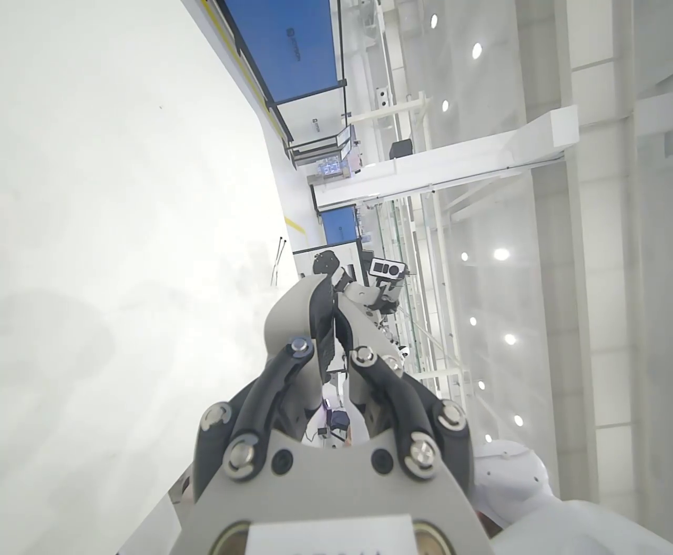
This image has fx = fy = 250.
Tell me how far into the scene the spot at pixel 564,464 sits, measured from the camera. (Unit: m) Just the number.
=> 3.08
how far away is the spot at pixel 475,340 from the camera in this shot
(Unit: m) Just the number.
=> 4.29
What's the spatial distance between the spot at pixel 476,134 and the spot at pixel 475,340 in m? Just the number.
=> 3.30
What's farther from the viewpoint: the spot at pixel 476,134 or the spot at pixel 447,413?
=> spot at pixel 476,134
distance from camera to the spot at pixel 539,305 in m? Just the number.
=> 3.05
